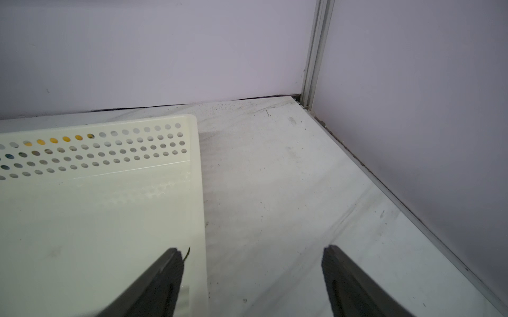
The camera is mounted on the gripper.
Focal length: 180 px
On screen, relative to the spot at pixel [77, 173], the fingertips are lower.
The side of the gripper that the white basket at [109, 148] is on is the left.
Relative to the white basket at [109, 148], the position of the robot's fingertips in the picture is lower.
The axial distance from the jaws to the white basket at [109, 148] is 18.2 centimeters.
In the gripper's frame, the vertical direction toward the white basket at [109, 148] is down.
